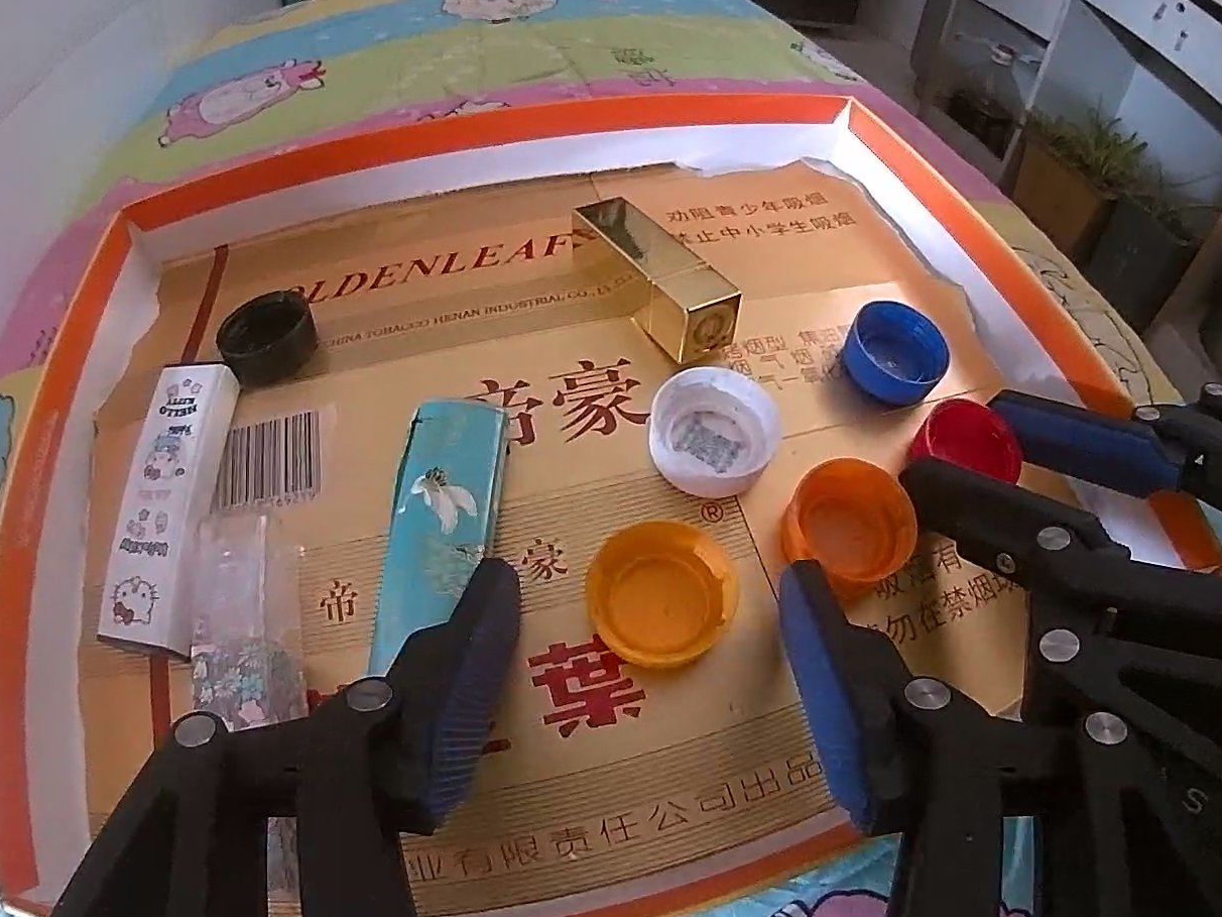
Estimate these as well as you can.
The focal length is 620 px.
If a scanner read the photo column by column starting from the left, which would it reach first: the yellow-orange cap at (663,594) or the black cap at (265,337)? Return JSON.

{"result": "the black cap"}

Which way, left or right in the camera's view, would the black cap at (265,337) move if kicked on the side turned away from the yellow-orange cap at (663,594)? Return JSON.

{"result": "right"}

